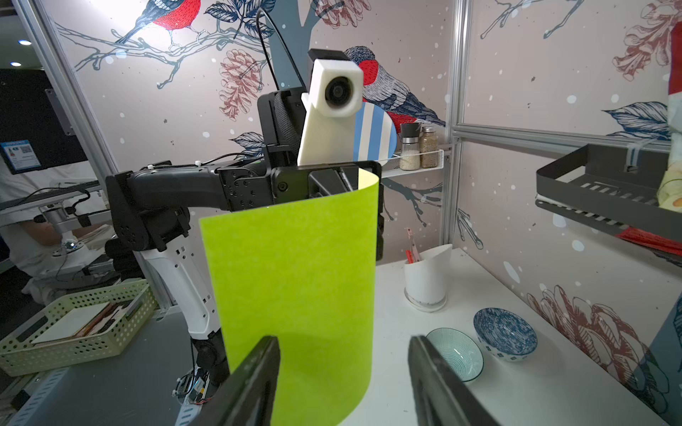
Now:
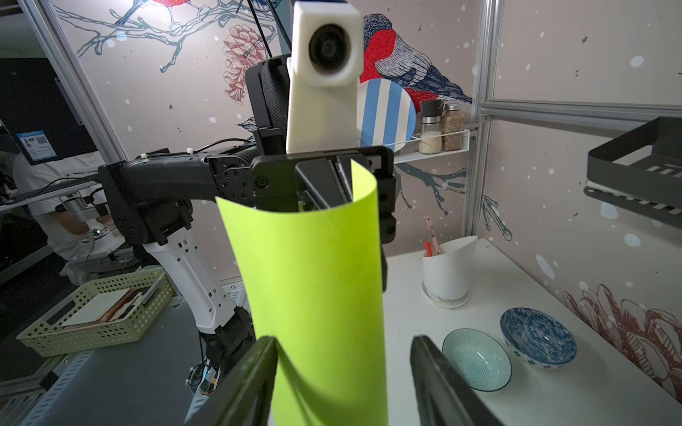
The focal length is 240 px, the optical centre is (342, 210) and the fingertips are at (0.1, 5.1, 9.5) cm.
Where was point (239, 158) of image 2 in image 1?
[248, 170]
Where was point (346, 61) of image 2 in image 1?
[350, 100]
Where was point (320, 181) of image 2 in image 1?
[330, 185]
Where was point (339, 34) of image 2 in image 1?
[346, 82]
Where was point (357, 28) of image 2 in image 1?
[359, 78]
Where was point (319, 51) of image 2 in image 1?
[331, 93]
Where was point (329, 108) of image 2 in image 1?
[335, 132]
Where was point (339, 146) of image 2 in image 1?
[340, 160]
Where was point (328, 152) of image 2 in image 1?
[332, 164]
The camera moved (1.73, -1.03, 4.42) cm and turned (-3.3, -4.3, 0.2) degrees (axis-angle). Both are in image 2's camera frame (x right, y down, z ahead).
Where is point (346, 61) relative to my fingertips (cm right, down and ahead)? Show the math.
In image 1: (350, 100)
Lens distortion: small
With the camera's turn undone = (350, 100) rotated by (3.3, 4.3, -0.2) degrees = (368, 82)
Disparity in x = 368 - 346 = 22 px
Pixels from centre = 368 - 342 = 26 px
Depth = (focal length * move right - pixels from centre * move ahead) / disparity = (240 * 1.73 - 26 * 4.42) / 22 = (415.2 - 114.92) / 22 = 300.28 / 22 = 13.6 cm
Right of the camera: about 0.2 cm
Down from the camera: about -7.9 cm
Offset = (right, down, depth) - fingertips = (0.2, -7.9, 13.6) - (0.1, 5.1, 9.5) = (0.1, -13.0, 4.1) cm
Would closing now pinch that exact spot? no
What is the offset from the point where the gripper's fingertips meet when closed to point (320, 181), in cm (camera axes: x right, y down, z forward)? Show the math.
In image 1: (330, 185)
Lens distortion: small
With the camera's turn undone = (330, 185) rotated by (3.3, 4.3, -0.2) degrees = (348, 171)
Disparity in x = 348 - 320 = 28 px
Pixels from centre = 348 - 342 = 6 px
Depth = (focal length * move right - pixels from centre * move ahead) / disparity = (240 * 1.73 - 6 * 4.42) / 28 = (415.2 - 26.52) / 28 = 388.68 / 28 = 13.9 cm
Right of the camera = (x - centre x) * depth / focal length = (320 - 342) * 13.9 / 240 = -1.3 cm
Down from the camera = (y - centre y) * depth / focal length = (181 - 210) * 13.9 / 240 = -1.7 cm
Offset = (right, down, depth) - fingertips = (-1.3, -1.7, 13.9) - (0.1, 5.1, 9.5) = (-1.4, -6.8, 4.4) cm
Would closing now pinch that exact spot? no
